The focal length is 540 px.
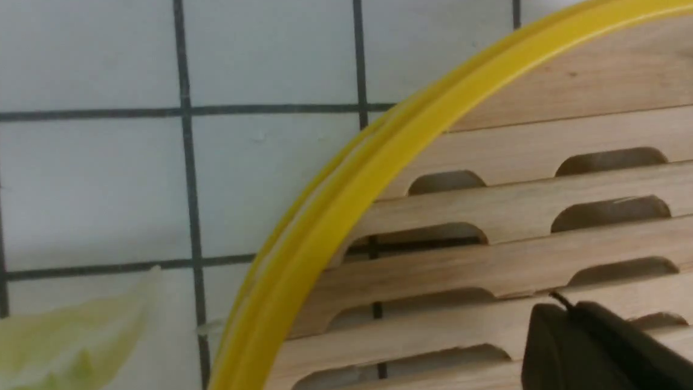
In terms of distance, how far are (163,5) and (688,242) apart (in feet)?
0.491

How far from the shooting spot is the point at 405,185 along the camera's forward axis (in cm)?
12.8

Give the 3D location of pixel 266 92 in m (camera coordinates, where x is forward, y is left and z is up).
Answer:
(0.150, 0.022, 0.028)

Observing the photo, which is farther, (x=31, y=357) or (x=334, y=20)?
(x=334, y=20)

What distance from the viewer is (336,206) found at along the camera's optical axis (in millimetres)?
93

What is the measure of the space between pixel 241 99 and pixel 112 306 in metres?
0.063

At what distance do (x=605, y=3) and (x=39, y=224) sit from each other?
138 millimetres

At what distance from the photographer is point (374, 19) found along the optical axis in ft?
0.509

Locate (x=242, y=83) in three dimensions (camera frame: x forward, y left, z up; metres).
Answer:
(0.149, 0.028, 0.030)

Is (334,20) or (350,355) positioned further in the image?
(334,20)

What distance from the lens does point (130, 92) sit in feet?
0.471

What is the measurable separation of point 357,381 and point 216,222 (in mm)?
56

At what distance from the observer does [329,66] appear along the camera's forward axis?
0.502 feet

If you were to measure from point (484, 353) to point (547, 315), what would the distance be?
0.106 feet

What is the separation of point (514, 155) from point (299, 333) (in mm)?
67

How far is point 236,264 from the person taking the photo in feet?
0.485

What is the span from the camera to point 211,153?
14.7cm

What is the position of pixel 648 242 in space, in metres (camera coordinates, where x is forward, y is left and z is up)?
(0.139, -0.077, -0.012)

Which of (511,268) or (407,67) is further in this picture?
(407,67)

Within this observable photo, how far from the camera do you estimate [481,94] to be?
9.7cm

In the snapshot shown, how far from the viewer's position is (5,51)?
138 millimetres
